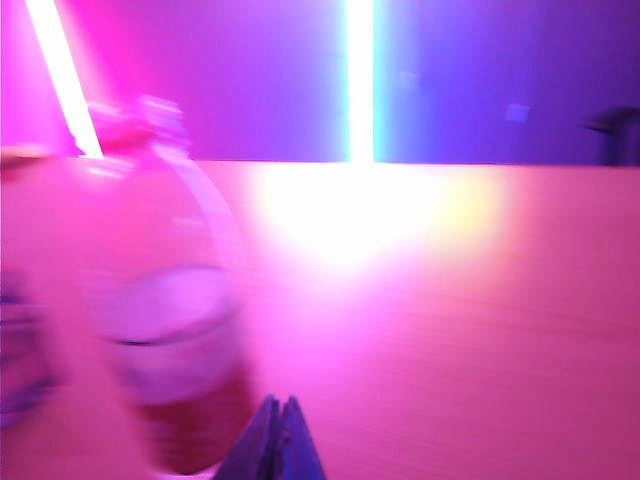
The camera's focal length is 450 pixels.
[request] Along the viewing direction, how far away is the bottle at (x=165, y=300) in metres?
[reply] 0.202
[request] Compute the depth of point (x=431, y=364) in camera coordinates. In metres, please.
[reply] 0.348
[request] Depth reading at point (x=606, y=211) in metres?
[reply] 0.540
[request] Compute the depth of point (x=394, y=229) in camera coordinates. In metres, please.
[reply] 0.552
